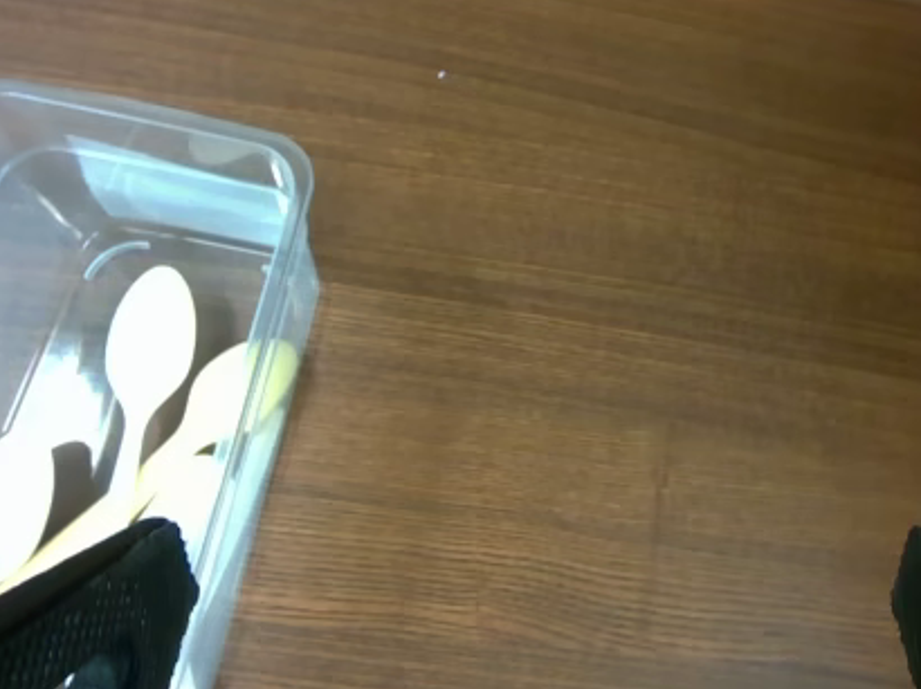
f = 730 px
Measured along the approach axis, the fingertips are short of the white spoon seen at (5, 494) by 15.4cm.
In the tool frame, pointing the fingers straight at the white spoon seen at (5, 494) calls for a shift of 21.4cm to the left and 12.2cm down.
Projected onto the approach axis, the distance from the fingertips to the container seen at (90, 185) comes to 23.0cm.
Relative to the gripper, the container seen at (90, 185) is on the left.
